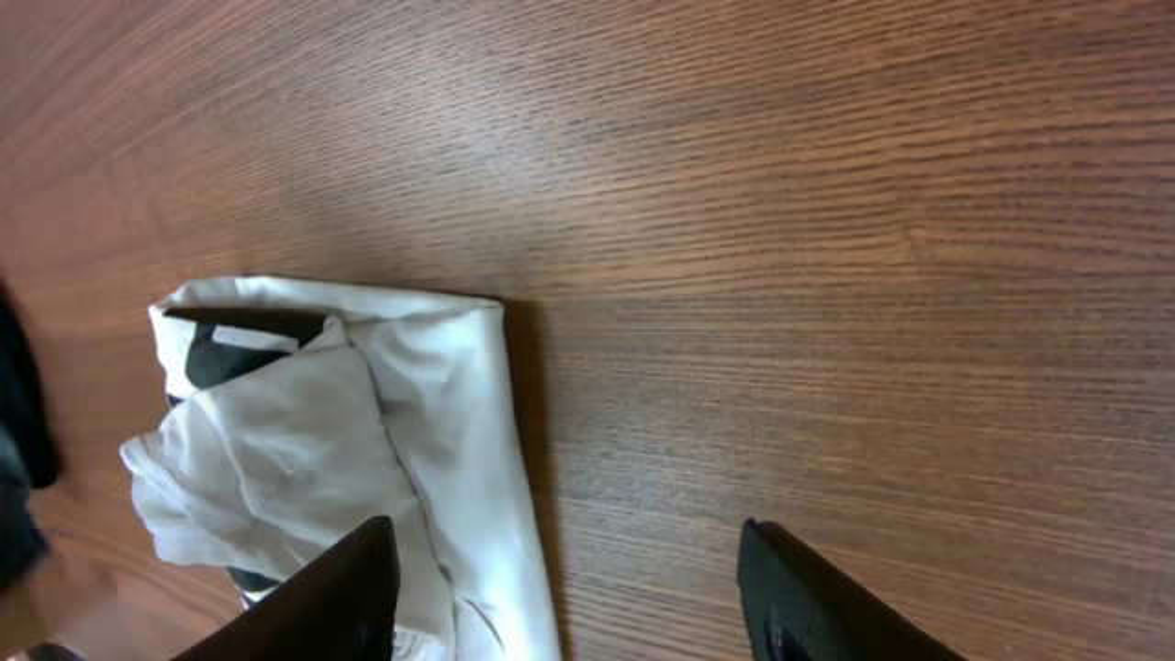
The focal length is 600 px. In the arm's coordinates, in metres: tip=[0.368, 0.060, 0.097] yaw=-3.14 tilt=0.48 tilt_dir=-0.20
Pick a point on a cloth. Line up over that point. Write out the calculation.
Cloth: pixel (360, 430)
Spot straight below the gripper: (741, 340)
Gap right in the picture ≈ -0.143 m
Gap up in the picture ≈ -0.057 m
Picture right, in the arm's axes = (cos(yaw), sin(yaw)) = (cos(-3.14), sin(-3.14)) = (-1.000, -0.002)
Picture up, in the arm's axes = (-sin(yaw), cos(yaw)) = (0.002, -1.000)
Move = gap right × picture right + gap up × picture up = -0.143 × (-1.000, -0.002) + (-0.057) × (0.002, -1.000) = (0.143, 0.057) m
New position = tip + move = (0.368, 0.060) + (0.143, 0.057) = (0.511, 0.117) m
Distance to move = √(0.143² + 0.057²) = 0.154 m
Already lined up (within 0.02 m)? 0.154 ≥ 0.02, so no
